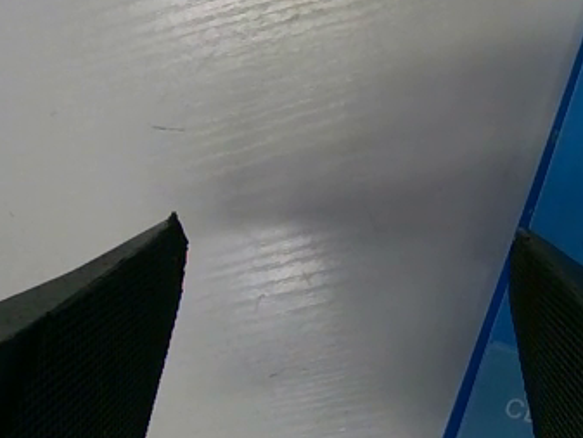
**Give me the depth of point (407, 141). (Unit: centimetres) Tell me briefly.**
Approximately 20.3 centimeters.

**What's the z-distance of point (300, 281) from the camera (centimetres)? Tell me briefly.**
I'd estimate 21.9 centimeters.

**Let me know the depth of point (56, 395). (Unit: centimetres) Tell me briefly.**
It's roughly 9.9 centimeters from the lens.

**depth check: point (377, 32) vs point (398, 428), which is farther
Tell me briefly.**
My answer is point (398, 428).

**Checking: how far is point (381, 128) from my camera right now (centimetres)? Tell me briefly.**
Roughly 20.3 centimeters from the viewpoint.

**What is the depth value of point (393, 248) (centimetres)? Tell me briefly.**
Around 21.2 centimeters.

**Between point (377, 32) and point (300, 281), how far is it (centimetres)? Tell me briefly.**
It comes to 8.1 centimeters.

